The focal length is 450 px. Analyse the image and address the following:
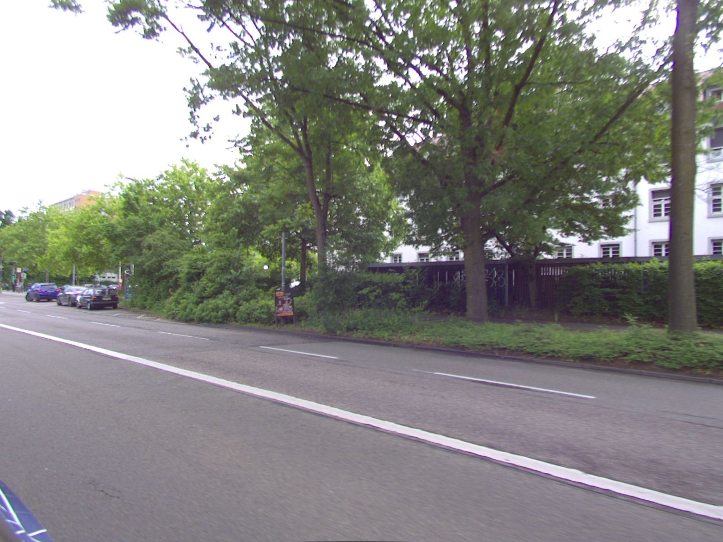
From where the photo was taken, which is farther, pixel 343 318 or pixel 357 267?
pixel 357 267

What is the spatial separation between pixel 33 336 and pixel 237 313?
6.95 m

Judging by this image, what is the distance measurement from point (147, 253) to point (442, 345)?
1903 cm

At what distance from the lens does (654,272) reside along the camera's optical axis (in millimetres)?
16018

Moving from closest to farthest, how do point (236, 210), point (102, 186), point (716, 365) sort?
point (716, 365) → point (236, 210) → point (102, 186)

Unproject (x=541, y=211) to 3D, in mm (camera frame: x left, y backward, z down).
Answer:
(-4735, -11907, -1535)

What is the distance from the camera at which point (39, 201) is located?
6417 centimetres

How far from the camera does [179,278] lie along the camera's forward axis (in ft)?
76.1

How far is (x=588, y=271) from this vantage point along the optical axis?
17.4 meters

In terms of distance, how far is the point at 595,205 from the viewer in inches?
734

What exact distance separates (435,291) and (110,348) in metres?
14.3

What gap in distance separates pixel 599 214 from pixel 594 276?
270cm

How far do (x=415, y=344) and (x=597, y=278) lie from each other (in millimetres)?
10315

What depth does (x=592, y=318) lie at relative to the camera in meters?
17.4

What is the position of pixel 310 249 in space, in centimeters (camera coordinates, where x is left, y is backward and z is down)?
(345, -3054, -142)

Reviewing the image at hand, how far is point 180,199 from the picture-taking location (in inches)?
1356

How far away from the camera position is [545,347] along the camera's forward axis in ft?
32.0

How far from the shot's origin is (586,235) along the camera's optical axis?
18.0 meters

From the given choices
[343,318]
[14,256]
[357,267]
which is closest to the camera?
[343,318]

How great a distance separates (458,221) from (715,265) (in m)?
9.08

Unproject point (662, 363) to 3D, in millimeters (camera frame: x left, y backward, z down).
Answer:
(-5485, -8282, 1650)

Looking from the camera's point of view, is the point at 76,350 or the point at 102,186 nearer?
the point at 76,350

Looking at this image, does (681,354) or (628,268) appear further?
(628,268)
